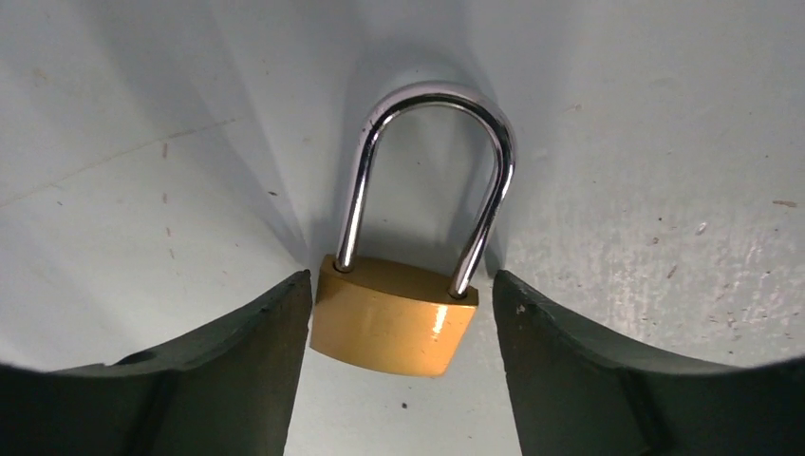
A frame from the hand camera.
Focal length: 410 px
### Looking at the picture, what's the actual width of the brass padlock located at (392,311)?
4.6 cm.

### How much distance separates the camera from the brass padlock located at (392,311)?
13.9 cm.

